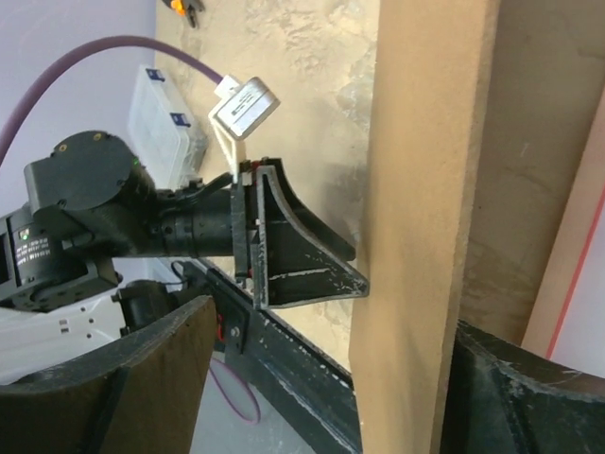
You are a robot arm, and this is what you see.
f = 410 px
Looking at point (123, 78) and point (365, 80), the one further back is point (123, 78).
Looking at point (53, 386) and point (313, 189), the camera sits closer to point (53, 386).
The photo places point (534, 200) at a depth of 268 millimetres.
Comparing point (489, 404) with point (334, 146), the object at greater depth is point (334, 146).
